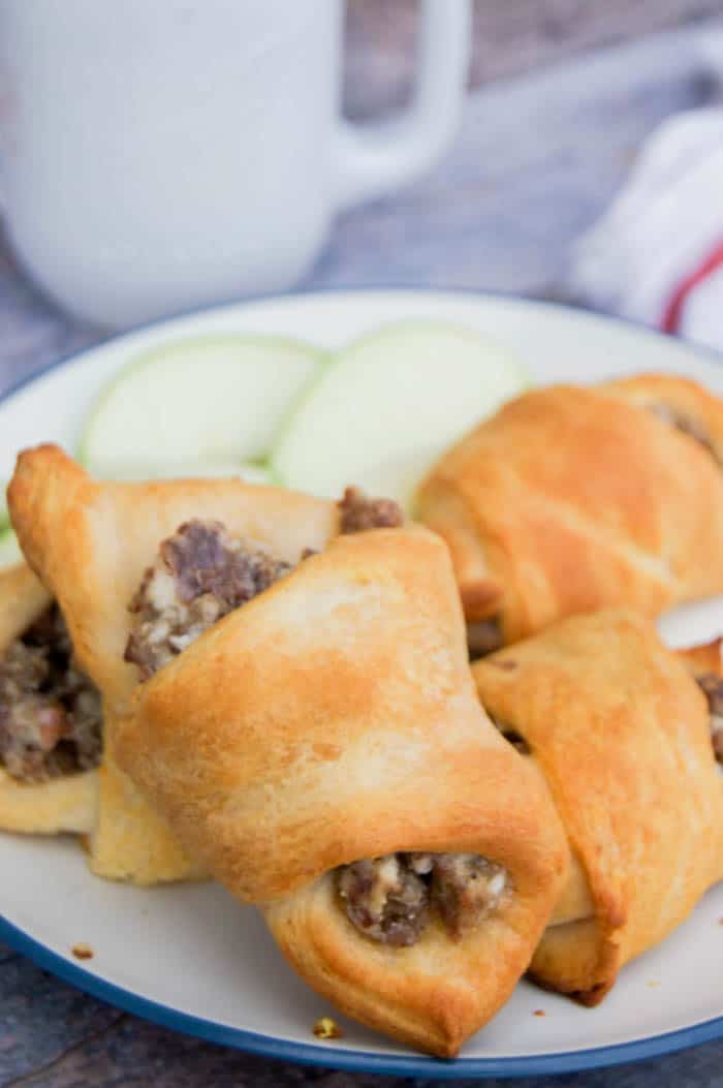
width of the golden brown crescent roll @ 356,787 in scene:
54 mm.
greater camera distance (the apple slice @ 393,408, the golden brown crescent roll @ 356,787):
The apple slice.
